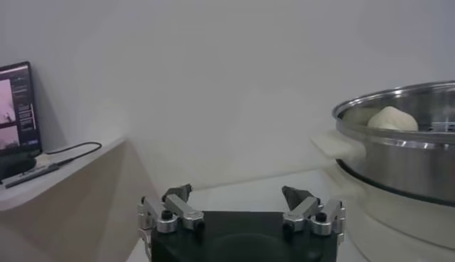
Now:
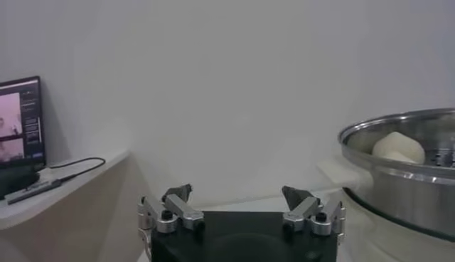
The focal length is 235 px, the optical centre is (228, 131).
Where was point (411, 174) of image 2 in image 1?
[404, 142]
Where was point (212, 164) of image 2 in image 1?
[208, 146]
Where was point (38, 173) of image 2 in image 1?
[35, 159]
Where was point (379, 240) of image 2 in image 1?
[372, 210]
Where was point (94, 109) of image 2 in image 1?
[87, 94]
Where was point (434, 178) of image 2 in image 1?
[426, 144]
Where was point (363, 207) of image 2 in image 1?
[357, 178]
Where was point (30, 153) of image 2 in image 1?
[26, 140]
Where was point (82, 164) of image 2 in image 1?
[79, 148]
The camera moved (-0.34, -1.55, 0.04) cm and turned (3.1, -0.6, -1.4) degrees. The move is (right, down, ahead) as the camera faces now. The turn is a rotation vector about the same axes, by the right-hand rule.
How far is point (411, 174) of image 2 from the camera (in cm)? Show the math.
In image 1: (404, 142)
Lens distortion: small
Without the rotation = (404, 142) rotated by (-3.1, 0.6, 1.4) degrees = (408, 159)
Parallax in y = 159 - 174 = -15 px
Pixels from centre = 159 - 131 = 28 px
Depth = (focal length * move down - pixels from centre * move ahead) / parallax = (235 * (-1.55) - 28 * 0.04) / (-15) = (-364.25 - 1.12) / (-15) = -365.37 / (-15) = 24.4 cm
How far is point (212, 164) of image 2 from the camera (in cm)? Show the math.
In image 1: (208, 146)
Lens distortion: small
Without the rotation = (208, 146) rotated by (-3.1, 0.6, 1.4) degrees = (210, 158)
Parallax in y = 158 - 164 = -6 px, too small to triangulate
Depth by eye ≈ 66.9 cm
